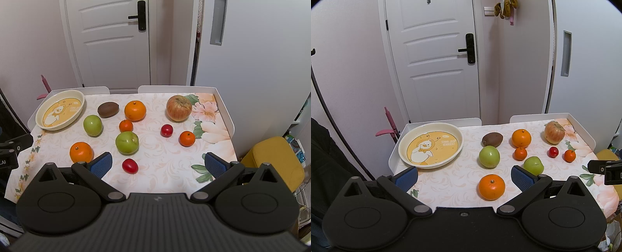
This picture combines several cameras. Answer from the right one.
[request] Give me the depth of the red-yellow apple @ (554, 132).
[reply] 15.1 in
[request] Not the pixel distance, the real one: how far is the white door @ (435, 64) from the kiwi @ (492, 139)?
[reply] 41.2 in
[request] Check the photo: how much farther is the white door @ (435, 64) than the cream plate @ (431, 145)?
[reply] 28.2 in
[request] Please verify whether the lens is less than 30 in from the kiwi @ (492, 139). (yes/no)
[reply] Yes
[request] Could you check if the spot at (524, 39) is closer to the camera than 50 in? (yes/no)
[reply] Yes
